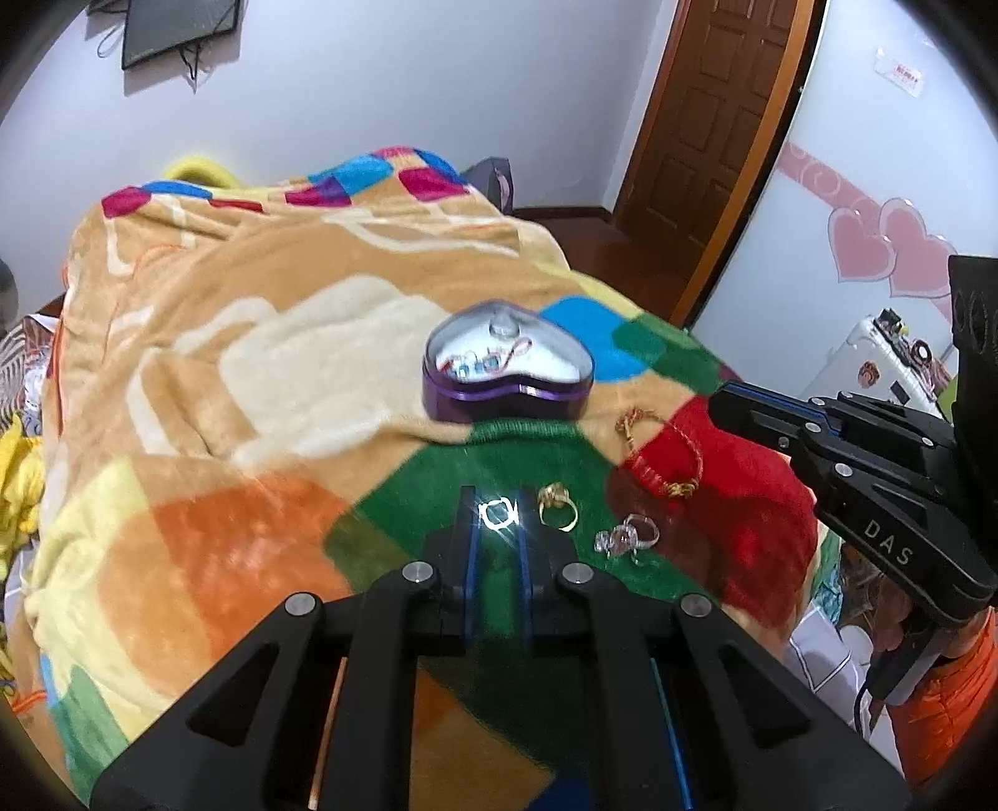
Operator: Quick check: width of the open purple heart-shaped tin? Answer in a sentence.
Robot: Edge to edge, the open purple heart-shaped tin spans 10.0 cm.
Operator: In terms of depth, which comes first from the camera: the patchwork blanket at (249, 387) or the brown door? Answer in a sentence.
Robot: The nearer to the camera, of the patchwork blanket and the brown door, is the patchwork blanket.
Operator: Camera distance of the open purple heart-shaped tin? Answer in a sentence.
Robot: The open purple heart-shaped tin sits 20.4 cm from the camera.
